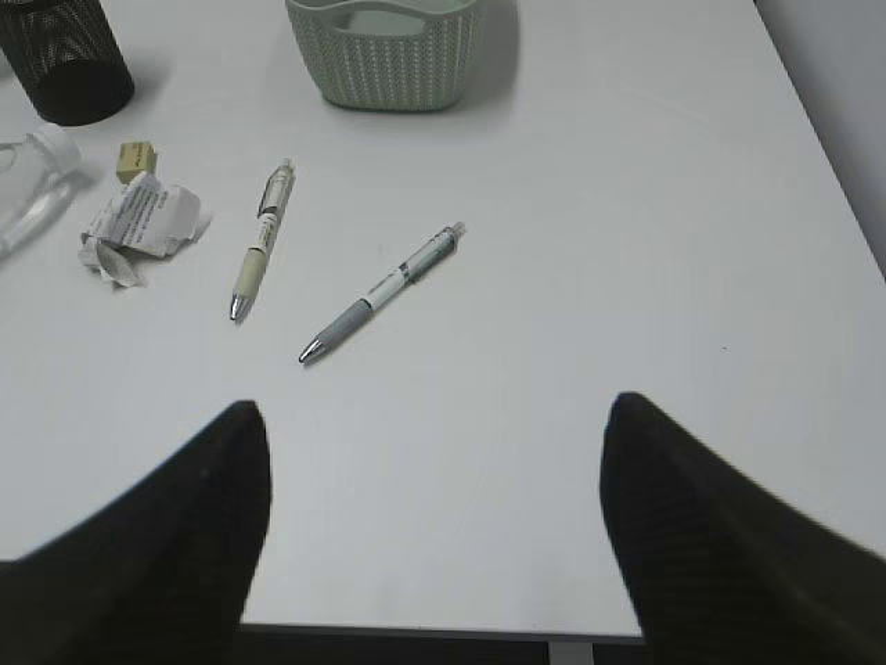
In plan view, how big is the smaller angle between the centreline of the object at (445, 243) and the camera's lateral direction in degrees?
48
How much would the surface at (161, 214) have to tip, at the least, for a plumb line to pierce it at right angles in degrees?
52
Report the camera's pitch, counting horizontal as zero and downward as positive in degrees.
55
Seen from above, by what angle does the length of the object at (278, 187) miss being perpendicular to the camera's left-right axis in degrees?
7
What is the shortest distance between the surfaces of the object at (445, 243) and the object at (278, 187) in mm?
48
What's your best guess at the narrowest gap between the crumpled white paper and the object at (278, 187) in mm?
35
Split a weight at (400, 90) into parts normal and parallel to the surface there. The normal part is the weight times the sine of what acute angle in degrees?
10
